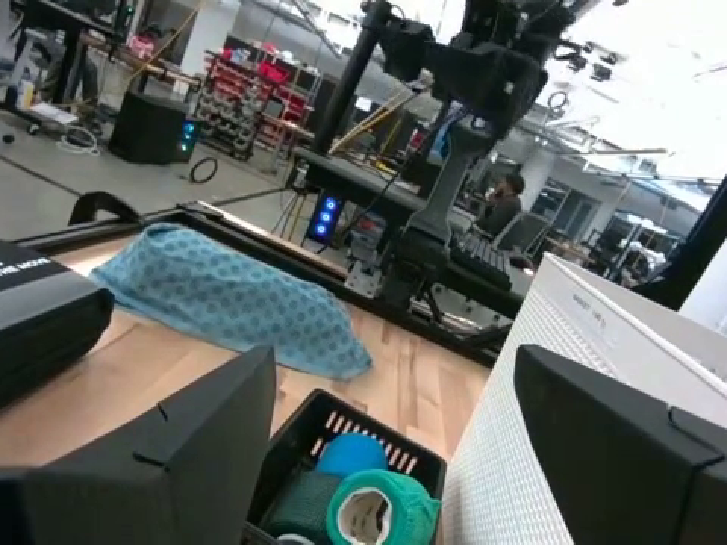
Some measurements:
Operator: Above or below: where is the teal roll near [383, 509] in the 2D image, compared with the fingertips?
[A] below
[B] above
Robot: [A]
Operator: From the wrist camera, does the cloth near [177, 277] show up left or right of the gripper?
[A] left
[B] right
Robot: [A]
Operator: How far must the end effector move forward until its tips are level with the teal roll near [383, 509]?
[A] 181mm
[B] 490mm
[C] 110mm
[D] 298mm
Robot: [C]
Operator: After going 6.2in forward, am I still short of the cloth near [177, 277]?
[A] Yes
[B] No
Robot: [A]
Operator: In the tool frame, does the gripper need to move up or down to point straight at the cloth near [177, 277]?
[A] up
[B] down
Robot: [B]
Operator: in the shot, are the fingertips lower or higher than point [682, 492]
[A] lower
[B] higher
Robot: [B]
